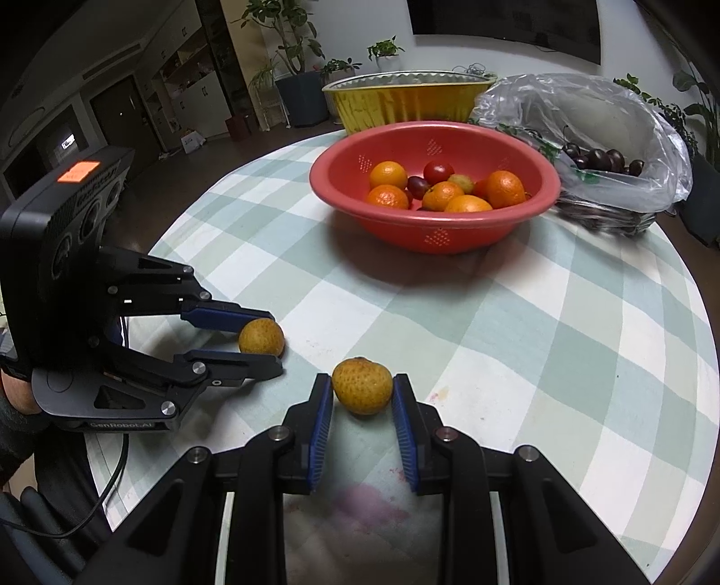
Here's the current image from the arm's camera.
<question>Along the optical axis, what's the offset from the point at (370, 445) to the point at (234, 231)?
(A) 139 mm
(B) 86 mm</question>
<answer>A</answer>
<question>So is the point at (194, 122) further from the camera than 1900 mm, would you say?
(A) No
(B) Yes</question>
<answer>B</answer>
<question>How far are the point at (377, 353) and the point at (194, 122) from each other?
(A) 4466 mm
(B) 2190 mm</question>
<answer>A</answer>
<question>Quick one: depth of the point at (396, 536)?
(A) 167 mm
(B) 54 mm
(C) 292 mm
(D) 95 mm</question>
<answer>D</answer>
<question>Is the point at (291, 518) nearer to the point the photo was taken from than the point at (377, 353)?
(A) Yes
(B) No</question>
<answer>A</answer>
